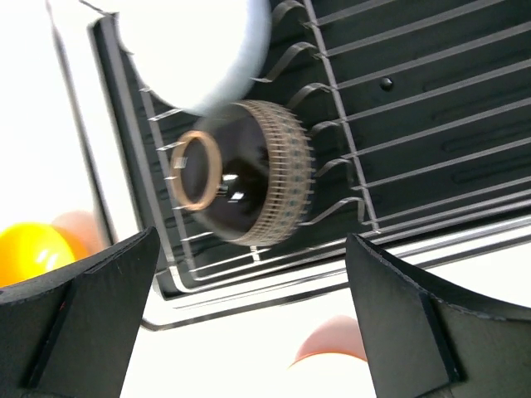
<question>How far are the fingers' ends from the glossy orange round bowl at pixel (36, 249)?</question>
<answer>Around 0.332m to the glossy orange round bowl at pixel (36, 249).</answer>
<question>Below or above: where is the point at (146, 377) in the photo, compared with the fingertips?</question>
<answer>In the photo, the point at (146, 377) is below the fingertips.</answer>
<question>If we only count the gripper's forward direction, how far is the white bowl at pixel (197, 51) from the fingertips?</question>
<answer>Close to 0.130m.</answer>
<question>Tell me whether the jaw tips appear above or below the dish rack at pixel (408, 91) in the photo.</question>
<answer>The jaw tips appear below the dish rack at pixel (408, 91) in the photo.</answer>
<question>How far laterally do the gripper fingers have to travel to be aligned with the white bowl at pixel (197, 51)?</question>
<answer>Close to 0.040m left.</answer>
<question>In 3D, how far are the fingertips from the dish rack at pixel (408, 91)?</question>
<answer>Approximately 0.242m.</answer>
